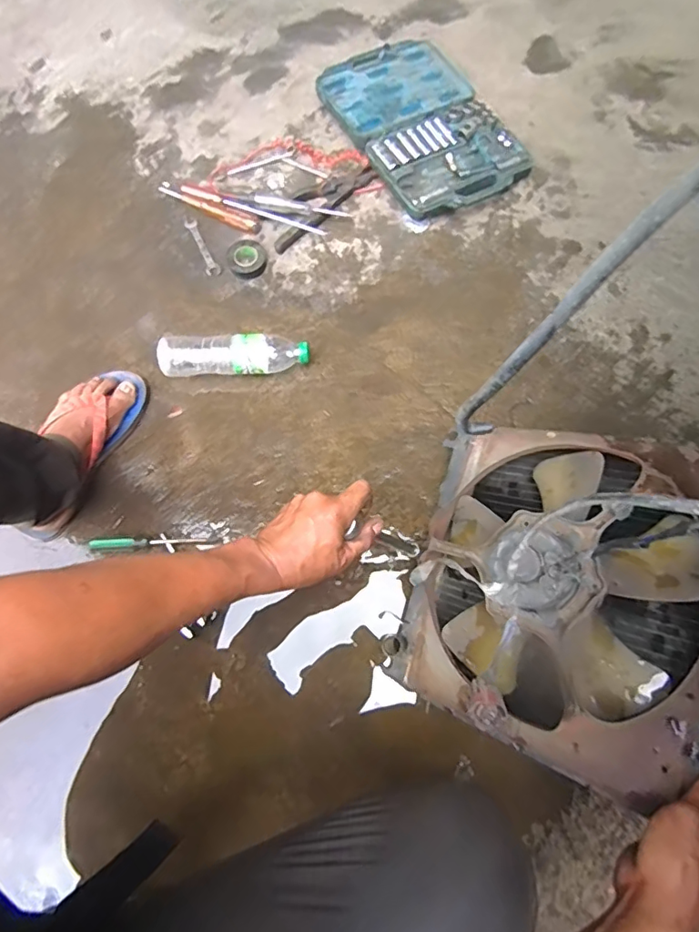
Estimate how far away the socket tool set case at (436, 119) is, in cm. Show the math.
Edges: (366, 52), (481, 202)
True span across the line of sight ≈ 33.6 cm
Span in pixels = √((481 - 366)² + (202 - 52)²) = 189 px
Focal length ≈ 520 px
Depth = focal length · true span / span in pixels = 520 · 33.6 / 189 = 92.4 cm
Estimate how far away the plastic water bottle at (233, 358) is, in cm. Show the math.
Edges: (156, 357), (310, 352)
True span across the line of sight ≈ 23.4 cm
Span in pixels = √((310 - 156)² + (357 - 352)²) = 154 px
Depth = focal length · true span / span in pixels = 520 · 23.4 / 154 = 79.0 cm
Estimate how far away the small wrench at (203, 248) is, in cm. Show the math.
Edges: (187, 219), (215, 275)
True span across the line of sight ≈ 10.7 cm
Span in pixels = √((215 - 187)² + (275 - 219)²) = 63 px
Depth = focal length · true span / span in pixels = 520 · 10.7 / 63 = 88.3 cm
